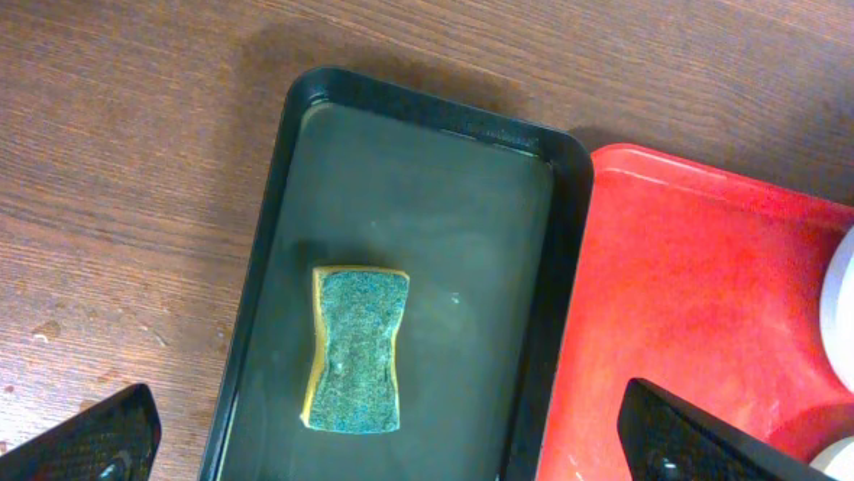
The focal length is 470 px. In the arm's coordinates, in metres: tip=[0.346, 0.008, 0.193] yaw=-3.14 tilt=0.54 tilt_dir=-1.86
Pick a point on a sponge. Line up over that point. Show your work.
Sponge: pixel (359, 293)
Going straight down, the gripper lands at: (336, 319)
Offset right in the image ≈ 0.013 m
Offset up in the image ≈ 0.015 m
Image right, in the arm's axes = (cos(yaw), sin(yaw)) = (cos(-3.14), sin(-3.14)) = (-1.000, -0.002)
Image up, in the arm's axes = (-sin(yaw), cos(yaw)) = (0.002, -1.000)
Move = offset right × image right + offset up × image up = 0.013 × (-1.000, -0.002) + 0.015 × (0.002, -1.000) = (-0.013, -0.015) m
Goal = tip + move = (0.346, 0.008) + (-0.013, -0.015) = (0.333, -0.007) m
Distance to move = √((-0.013)² + (-0.015)²) = 0.01985 m
Lined up before moving (within 0.02 m)? 0.01985 < 0.02, so yes
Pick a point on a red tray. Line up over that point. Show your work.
Red tray: pixel (711, 245)
Going straight down, the gripper lands at: (336, 319)
Offset right in the image ≈ 0.277 m
Offset up in the image ≈ 0.050 m
Image right, in the arm's axes = (cos(yaw), sin(yaw)) = (cos(-3.14), sin(-3.14)) = (-1.000, -0.002)
Image up, in the arm's axes = (-sin(yaw), cos(yaw)) = (0.002, -1.000)
Move = offset right × image right + offset up × image up = 0.277 × (-1.000, -0.002) + 0.050 × (0.002, -1.000) = (-0.277, -0.051) m
Goal = tip + move = (0.346, 0.008) + (-0.277, -0.051) = (0.069, -0.043) m
Distance to move = √((-0.277)² + (-0.051)²) = 0.282 m
Lined up before moving (within 0.02 m)? 0.282 ≥ 0.02, so no
